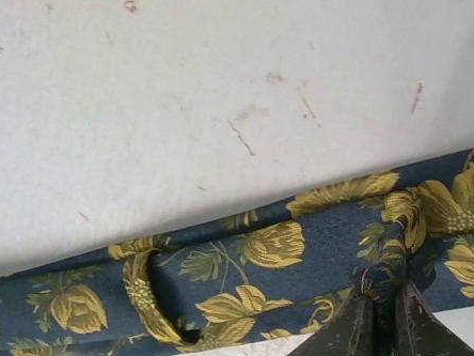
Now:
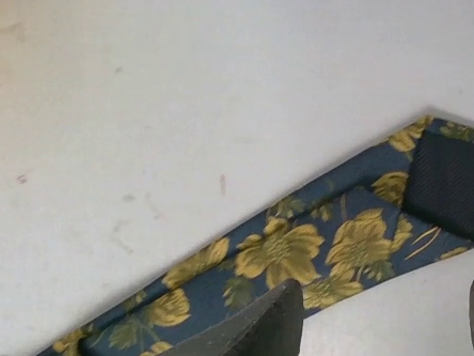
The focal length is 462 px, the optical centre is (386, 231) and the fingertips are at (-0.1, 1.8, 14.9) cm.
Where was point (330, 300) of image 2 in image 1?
out of view
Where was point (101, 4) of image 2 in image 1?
out of view
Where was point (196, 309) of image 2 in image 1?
[313, 254]
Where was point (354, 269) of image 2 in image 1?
out of view
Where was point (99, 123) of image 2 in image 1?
out of view
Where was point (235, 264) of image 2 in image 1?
[385, 205]
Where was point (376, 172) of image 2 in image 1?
out of view
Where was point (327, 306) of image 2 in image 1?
out of view
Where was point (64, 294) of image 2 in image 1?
[141, 185]
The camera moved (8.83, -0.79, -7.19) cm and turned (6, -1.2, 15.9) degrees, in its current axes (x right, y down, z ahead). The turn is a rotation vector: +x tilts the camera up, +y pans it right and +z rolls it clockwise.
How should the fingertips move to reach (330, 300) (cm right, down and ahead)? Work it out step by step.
In image 1: out of view, so can't triangulate
Depth by eye ≈ 25.0 cm
Right of the camera = (x − centre x) × depth / focal length = (330 − 386) × 25.0 / 462 = -3.0 cm
Down from the camera = (y − centre y) × depth / focal length = (300 − 231) × 25.0 / 462 = 3.7 cm
Offset = (right, down, depth) − fingertips = (-3.0, 3.7, 25.0) − (-0.1, 1.8, 14.9) = (-2.9, 1.9, 10.1) cm
Between the fingers? no
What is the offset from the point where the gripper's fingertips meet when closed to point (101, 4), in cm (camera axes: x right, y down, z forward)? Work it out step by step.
In image 1: out of view, so can't triangulate
Depth by eye ≈ 21.3 cm
Right of the camera ≈ -13.3 cm
Down from the camera ≈ -10.6 cm
Offset = (right, down, depth) − fingertips = (-13.3, -10.6, 21.3) − (-0.1, 1.8, 14.9) = (-13.2, -12.4, 6.4) cm
Between the fingers? no
